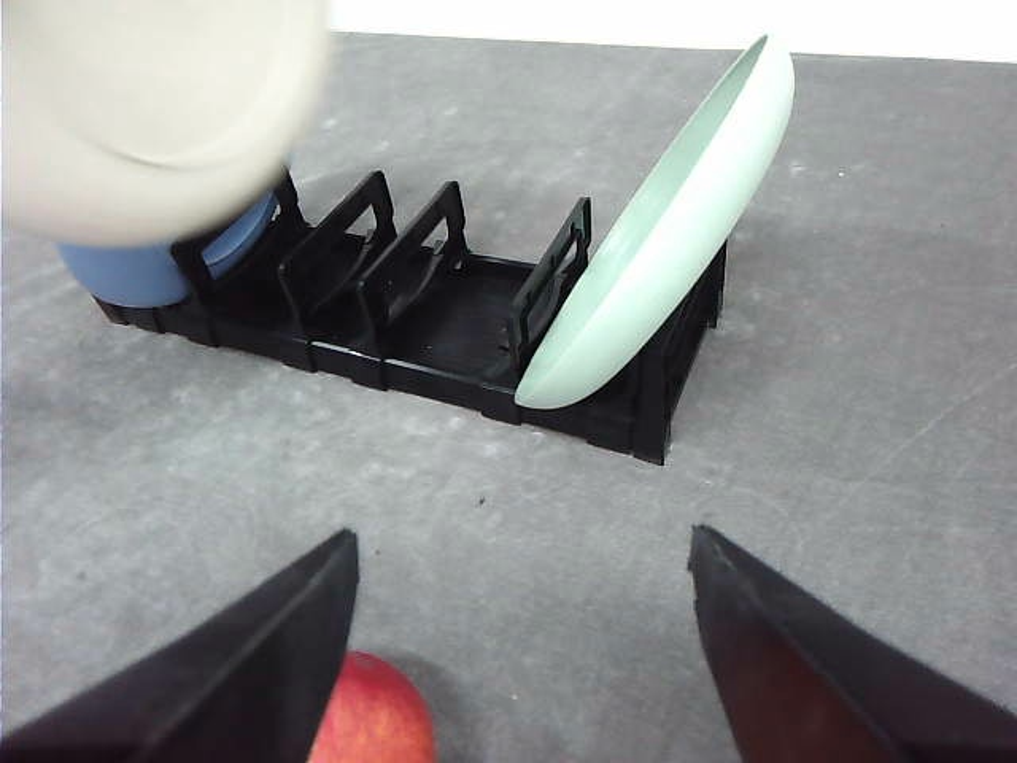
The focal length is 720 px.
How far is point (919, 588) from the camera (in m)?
0.298
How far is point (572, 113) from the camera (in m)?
0.617
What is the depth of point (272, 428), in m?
0.411
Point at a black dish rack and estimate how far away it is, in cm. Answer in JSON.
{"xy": [386, 309], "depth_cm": 39.6}
